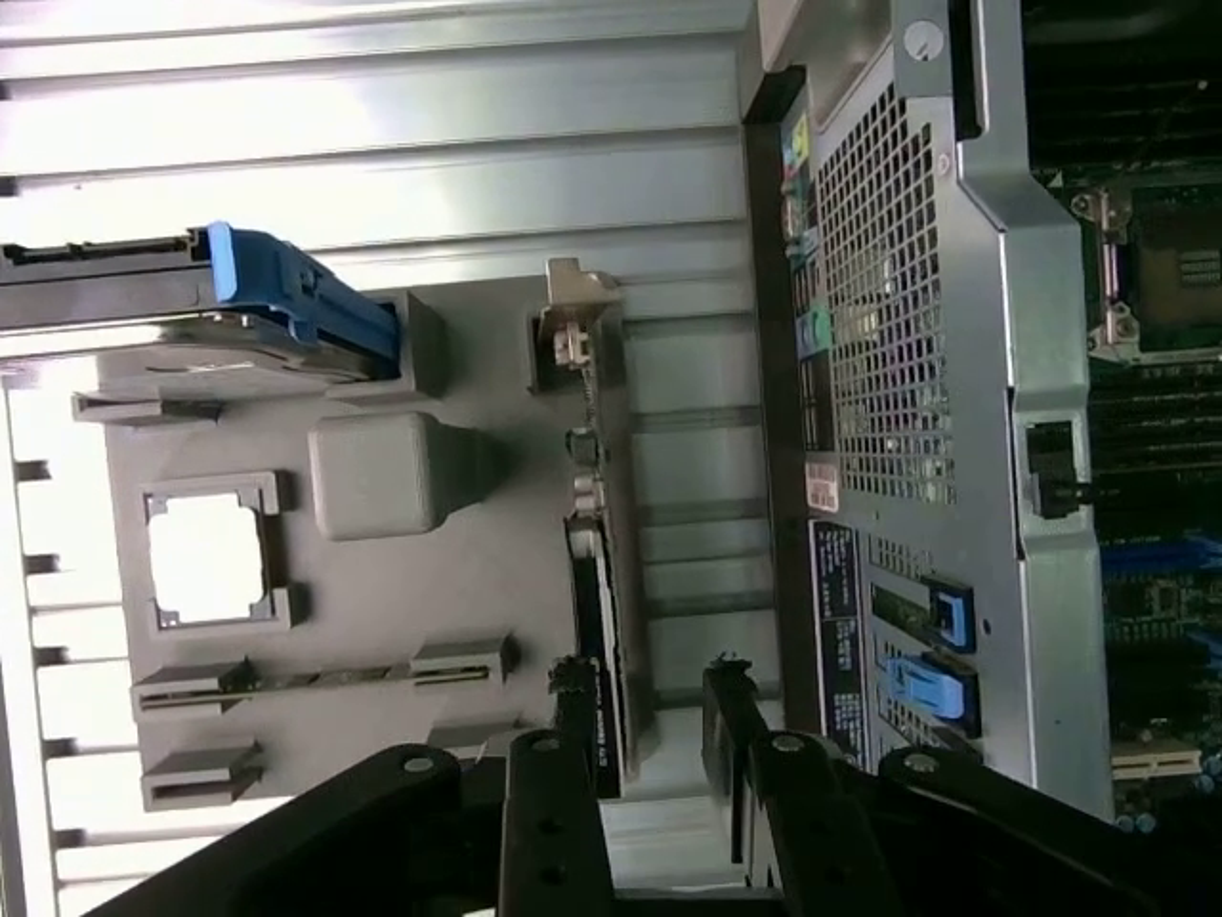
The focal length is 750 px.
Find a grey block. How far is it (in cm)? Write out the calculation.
Location: (392, 476)
Edges: (399, 413), (409, 533)
Span in pixels = √((409 − 399)² + (533 − 413)²) = 120 px
Physical span ≈ 2.8 cm
Depth = focal length × physical span / span in pixels = 750 × 2.8 / 120 = 17.5 cm
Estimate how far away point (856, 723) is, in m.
0.31
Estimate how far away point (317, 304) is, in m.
0.20
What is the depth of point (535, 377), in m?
0.28
